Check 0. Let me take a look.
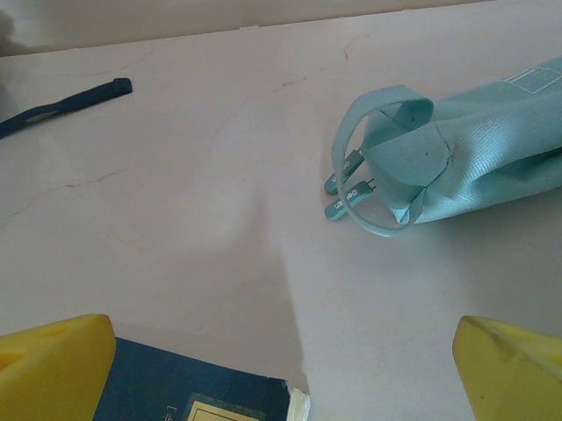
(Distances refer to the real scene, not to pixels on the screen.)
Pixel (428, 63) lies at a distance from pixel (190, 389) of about 0.295 metres.
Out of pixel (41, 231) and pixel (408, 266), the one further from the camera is pixel (41, 231).
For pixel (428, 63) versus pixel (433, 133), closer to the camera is pixel (433, 133).
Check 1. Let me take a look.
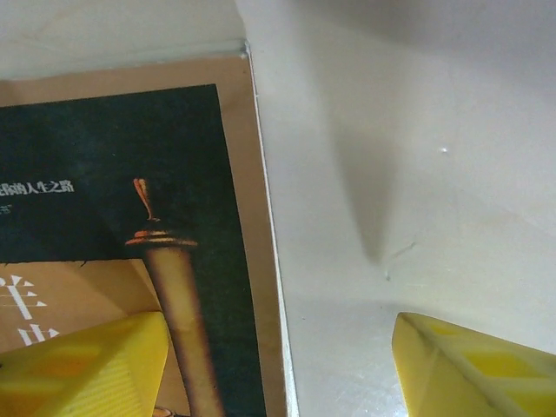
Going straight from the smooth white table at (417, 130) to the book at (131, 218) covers 0.070 metres.
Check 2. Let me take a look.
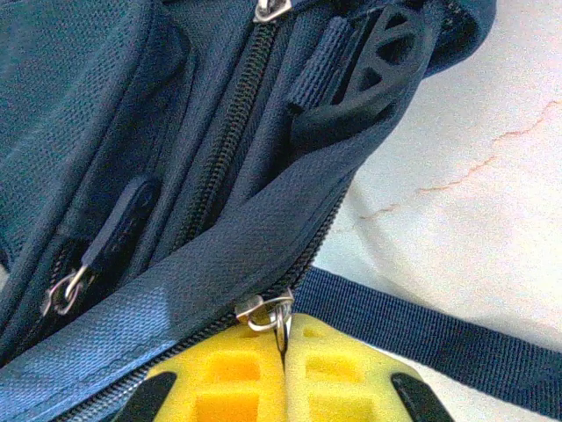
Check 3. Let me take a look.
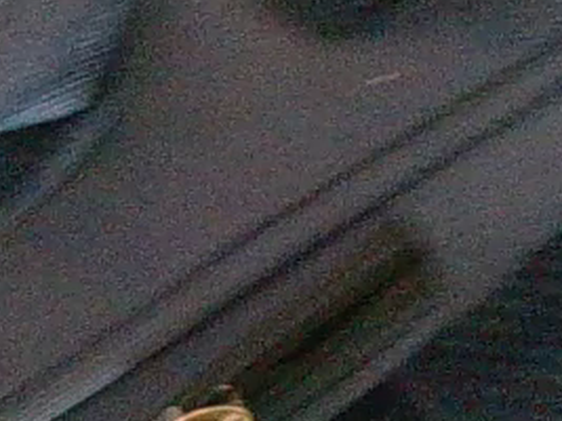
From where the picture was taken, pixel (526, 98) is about 0.099 metres away.
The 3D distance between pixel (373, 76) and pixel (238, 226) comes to 0.024 metres.
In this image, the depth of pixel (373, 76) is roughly 0.101 metres.
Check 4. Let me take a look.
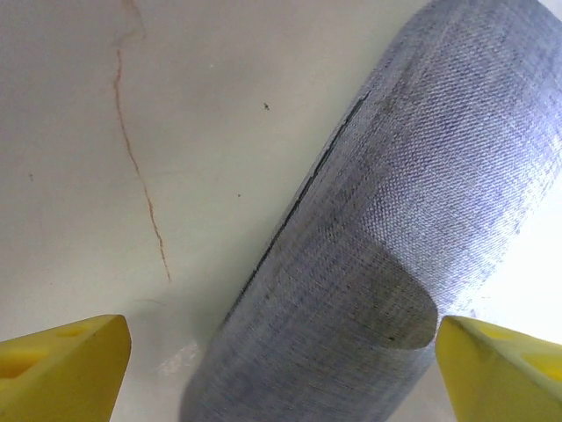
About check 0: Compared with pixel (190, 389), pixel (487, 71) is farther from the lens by 0.127 metres.
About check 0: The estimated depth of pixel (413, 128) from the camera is 0.165 metres.
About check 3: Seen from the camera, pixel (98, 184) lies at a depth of 0.102 metres.
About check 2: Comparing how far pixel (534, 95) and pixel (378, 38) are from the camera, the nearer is pixel (378, 38).
